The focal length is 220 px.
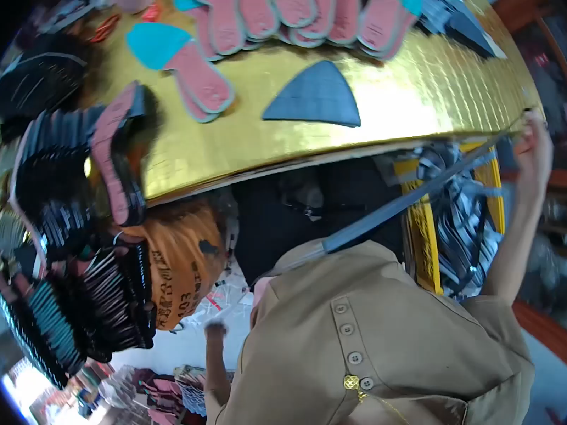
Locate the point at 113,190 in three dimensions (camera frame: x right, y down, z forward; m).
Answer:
(-0.286, -0.040, 0.283)

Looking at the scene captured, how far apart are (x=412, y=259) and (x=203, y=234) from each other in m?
0.693

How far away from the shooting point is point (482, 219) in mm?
456

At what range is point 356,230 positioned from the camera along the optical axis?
0.321 meters

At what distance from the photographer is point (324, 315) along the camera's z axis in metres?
0.196

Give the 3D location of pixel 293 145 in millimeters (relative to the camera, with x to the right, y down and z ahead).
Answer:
(14, -93, 294)

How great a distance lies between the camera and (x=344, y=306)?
197 mm

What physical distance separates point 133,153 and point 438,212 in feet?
2.327

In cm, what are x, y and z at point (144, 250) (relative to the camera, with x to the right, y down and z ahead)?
(-36.6, 9.6, 48.4)

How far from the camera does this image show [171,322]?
22.33 inches

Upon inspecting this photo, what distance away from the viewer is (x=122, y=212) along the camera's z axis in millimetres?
294

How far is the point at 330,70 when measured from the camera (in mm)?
266

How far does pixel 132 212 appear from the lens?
30.7 centimetres

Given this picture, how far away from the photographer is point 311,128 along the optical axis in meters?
0.286

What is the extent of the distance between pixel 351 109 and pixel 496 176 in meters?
0.529

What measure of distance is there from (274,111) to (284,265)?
0.881ft

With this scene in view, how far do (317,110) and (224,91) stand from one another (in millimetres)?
132
